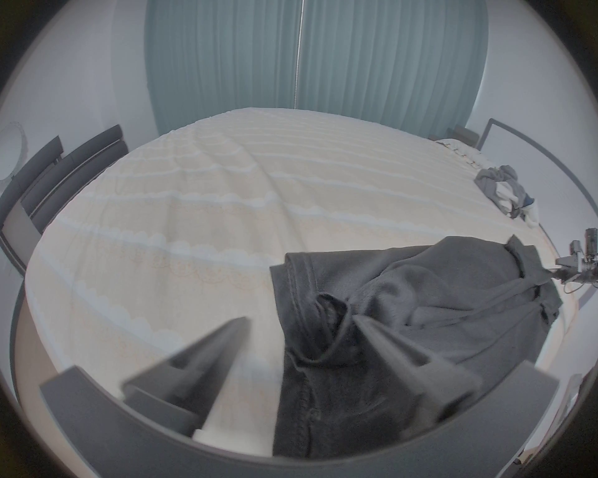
Distance of point <163, 150> from the lens? Measure in centimetres. Return JSON.
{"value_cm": 31.7}
Which is the more distant of point <202, 267> and point <251, 205>? Return JSON.
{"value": "point <251, 205>"}
What's the camera depth reading for point <293, 158>? Measure in centimetres. Return JSON.
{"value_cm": 27.7}
